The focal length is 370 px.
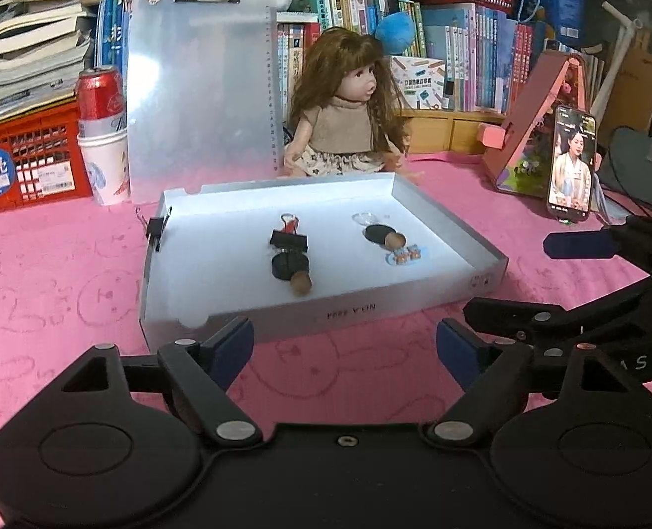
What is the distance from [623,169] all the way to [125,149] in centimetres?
90.1

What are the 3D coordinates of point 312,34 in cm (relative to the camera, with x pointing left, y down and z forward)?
(2.5, -35.7, 49.9)

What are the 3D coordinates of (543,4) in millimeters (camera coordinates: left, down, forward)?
(-494, -586, 581)

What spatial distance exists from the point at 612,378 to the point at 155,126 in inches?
20.30

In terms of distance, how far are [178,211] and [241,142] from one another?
0.143m

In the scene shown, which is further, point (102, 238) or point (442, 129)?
point (442, 129)

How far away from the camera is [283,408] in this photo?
217mm

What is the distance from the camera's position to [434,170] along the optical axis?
607 mm

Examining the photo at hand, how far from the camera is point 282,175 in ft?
1.666

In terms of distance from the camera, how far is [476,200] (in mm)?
508

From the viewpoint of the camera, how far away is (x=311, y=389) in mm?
230

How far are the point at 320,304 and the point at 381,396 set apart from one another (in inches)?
2.97

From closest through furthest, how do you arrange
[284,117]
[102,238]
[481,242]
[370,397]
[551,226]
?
[370,397] < [481,242] < [102,238] < [551,226] < [284,117]

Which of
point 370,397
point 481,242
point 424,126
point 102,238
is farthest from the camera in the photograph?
point 424,126

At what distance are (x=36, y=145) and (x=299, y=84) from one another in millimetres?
409

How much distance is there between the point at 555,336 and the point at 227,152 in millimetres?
457

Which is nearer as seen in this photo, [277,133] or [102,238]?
[102,238]

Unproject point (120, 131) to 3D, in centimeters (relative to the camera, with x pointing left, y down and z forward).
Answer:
(26.9, -16.5, 40.7)

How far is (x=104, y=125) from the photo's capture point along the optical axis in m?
0.382

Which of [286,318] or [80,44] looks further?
[80,44]

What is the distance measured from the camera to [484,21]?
58.4 centimetres

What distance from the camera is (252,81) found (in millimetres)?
479

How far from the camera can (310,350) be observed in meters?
0.257
